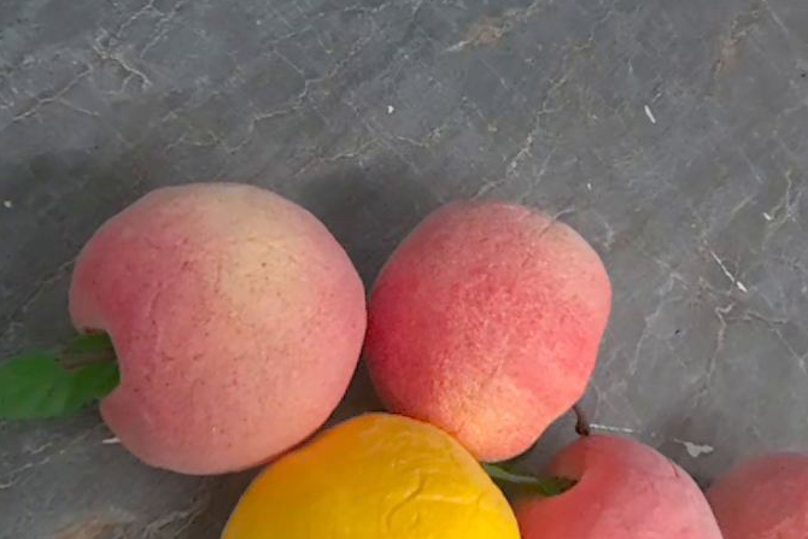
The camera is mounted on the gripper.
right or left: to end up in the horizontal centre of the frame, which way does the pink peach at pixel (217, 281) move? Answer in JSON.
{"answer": "right"}

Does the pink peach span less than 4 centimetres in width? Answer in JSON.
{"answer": false}

